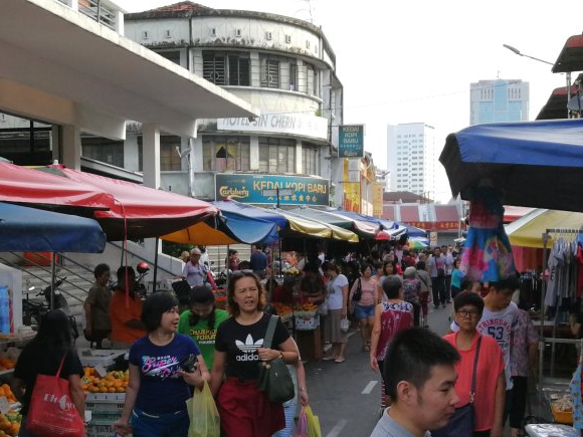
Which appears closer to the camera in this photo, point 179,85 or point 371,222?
point 179,85

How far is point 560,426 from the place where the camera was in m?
5.06

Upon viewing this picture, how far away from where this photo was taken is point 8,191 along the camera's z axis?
6496 millimetres

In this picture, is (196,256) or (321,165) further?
(321,165)

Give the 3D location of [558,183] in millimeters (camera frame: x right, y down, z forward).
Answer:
(1994, -260, 5774)

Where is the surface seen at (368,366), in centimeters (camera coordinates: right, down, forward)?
(146, 280, 1454)

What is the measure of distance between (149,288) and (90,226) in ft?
42.5

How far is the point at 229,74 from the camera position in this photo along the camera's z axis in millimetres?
41069

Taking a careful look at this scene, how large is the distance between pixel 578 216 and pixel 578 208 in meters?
2.90

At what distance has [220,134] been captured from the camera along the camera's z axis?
40824 millimetres

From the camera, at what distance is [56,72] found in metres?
18.2

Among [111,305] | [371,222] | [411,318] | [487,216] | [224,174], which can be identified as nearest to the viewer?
[487,216]

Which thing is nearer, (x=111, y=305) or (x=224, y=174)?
(x=111, y=305)

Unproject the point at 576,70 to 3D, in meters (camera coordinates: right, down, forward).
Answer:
(10.03, -5.16, 27.54)

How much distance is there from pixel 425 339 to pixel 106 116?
20621 mm

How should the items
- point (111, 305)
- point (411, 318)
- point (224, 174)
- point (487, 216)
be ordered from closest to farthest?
point (487, 216) < point (411, 318) < point (111, 305) < point (224, 174)

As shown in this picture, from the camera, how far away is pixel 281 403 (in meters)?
5.74

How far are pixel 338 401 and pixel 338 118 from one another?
151ft

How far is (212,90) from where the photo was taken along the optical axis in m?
22.0

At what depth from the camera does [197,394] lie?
566 cm

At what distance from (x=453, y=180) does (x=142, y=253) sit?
1707cm

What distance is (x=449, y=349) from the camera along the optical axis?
2.53m

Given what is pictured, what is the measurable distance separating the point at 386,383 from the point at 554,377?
8611 mm
